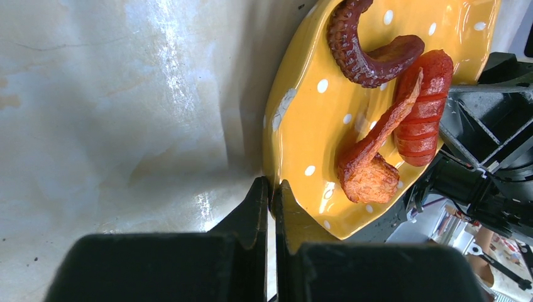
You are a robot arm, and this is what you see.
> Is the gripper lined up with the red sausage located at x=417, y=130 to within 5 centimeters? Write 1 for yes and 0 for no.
0
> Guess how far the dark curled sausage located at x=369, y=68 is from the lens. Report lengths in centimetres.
13.2
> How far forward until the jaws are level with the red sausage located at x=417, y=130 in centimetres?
5.0
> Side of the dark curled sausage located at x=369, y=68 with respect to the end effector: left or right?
right
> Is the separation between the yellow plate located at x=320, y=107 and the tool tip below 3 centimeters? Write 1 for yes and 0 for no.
0
